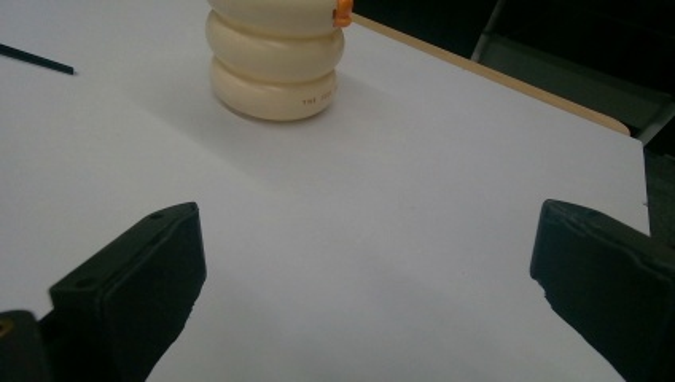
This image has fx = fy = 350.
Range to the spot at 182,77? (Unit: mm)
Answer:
about 296 mm
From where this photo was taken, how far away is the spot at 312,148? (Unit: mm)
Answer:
about 256 mm
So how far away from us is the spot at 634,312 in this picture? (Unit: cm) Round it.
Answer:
about 6 cm
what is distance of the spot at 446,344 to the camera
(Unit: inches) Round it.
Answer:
about 7 in
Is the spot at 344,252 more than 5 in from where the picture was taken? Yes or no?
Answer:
yes
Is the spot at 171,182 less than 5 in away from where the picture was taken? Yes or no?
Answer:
no
